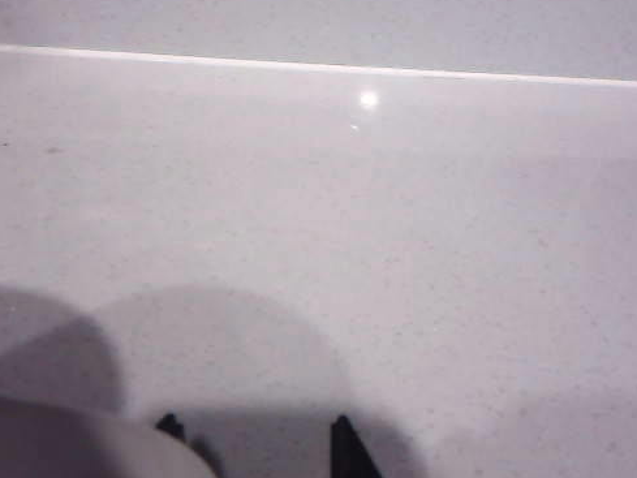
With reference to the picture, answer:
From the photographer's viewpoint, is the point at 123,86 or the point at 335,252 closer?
the point at 335,252

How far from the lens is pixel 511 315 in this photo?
19.7 centimetres

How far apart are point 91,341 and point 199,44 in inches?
7.05

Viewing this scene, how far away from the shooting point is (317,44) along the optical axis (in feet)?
0.992

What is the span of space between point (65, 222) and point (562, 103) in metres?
0.252

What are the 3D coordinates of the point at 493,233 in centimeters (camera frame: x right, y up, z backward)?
(6.7, 0.2, -22.7)

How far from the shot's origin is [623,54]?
32.5 centimetres

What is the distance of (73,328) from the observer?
0.173m

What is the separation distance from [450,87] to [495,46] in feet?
0.110

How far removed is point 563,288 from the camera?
0.687ft

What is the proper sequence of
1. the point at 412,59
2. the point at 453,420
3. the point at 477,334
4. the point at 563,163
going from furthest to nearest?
the point at 412,59, the point at 563,163, the point at 477,334, the point at 453,420

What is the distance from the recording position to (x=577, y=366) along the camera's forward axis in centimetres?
18.5

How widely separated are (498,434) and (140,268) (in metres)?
0.119

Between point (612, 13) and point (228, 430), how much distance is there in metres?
0.288

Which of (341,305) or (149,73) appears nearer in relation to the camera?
(341,305)

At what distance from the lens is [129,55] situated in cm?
29.6

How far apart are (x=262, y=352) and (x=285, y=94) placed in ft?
0.508

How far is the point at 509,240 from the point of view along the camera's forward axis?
8.89 inches

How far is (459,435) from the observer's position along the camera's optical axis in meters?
0.162

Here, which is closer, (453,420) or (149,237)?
(453,420)

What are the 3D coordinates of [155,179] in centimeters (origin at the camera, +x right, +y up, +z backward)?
(-6.3, 2.3, -22.9)

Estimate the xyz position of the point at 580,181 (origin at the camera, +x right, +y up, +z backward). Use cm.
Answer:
(11.5, 2.5, -26.2)

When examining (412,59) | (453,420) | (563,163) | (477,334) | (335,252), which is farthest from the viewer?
(412,59)
